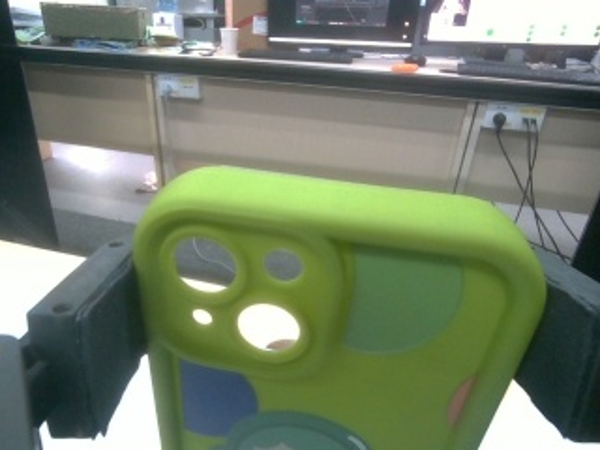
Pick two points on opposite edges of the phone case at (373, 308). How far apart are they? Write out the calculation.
Physical span ≈ 7.6 cm
Endpoints: (143, 308), (540, 308)
Span in pixels = 540 - 143 = 397 px
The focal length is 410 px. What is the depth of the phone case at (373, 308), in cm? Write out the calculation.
Depth = focal length · physical span / span in pixels = 410 · 7.6 / 397 = 7.8 cm
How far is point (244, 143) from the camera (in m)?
1.628
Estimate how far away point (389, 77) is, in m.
1.007
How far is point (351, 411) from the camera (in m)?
0.086
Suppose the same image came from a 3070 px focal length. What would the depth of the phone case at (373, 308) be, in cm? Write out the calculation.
Depth = focal length · physical span / span in pixels = 3070 · 7.6 / 397 = 58.8 cm
